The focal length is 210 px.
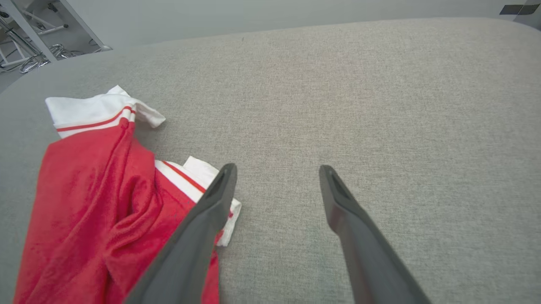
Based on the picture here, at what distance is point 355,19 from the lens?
0.486 metres

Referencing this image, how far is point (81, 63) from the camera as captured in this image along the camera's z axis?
0.402 meters

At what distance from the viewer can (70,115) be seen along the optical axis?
0.211 meters

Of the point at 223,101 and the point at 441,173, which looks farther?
the point at 223,101

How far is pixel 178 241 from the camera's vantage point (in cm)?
6.2

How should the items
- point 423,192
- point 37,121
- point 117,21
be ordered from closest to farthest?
point 423,192, point 37,121, point 117,21

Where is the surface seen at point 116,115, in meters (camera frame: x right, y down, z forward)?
(-0.152, -0.035, 0.202)

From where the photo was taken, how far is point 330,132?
0.204m

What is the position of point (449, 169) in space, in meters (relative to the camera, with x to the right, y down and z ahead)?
(0.150, 0.015, 0.169)

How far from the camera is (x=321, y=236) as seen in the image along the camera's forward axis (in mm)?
158

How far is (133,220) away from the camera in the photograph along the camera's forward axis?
0.463 feet

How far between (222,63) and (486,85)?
0.318m

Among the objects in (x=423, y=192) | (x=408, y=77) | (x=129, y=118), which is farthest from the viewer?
(x=408, y=77)

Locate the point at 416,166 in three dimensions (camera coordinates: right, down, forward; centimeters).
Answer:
(12.4, 1.4, 17.4)

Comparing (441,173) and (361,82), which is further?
(361,82)

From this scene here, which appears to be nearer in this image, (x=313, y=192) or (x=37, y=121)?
(x=313, y=192)

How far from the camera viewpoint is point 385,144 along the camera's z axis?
7.43 inches

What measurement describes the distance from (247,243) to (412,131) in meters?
0.179

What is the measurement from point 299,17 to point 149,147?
0.479 meters

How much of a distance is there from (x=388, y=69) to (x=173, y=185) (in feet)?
0.852

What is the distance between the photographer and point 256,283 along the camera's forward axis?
5.96 inches

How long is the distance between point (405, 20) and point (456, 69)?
137mm

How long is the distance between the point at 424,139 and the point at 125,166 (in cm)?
25.9
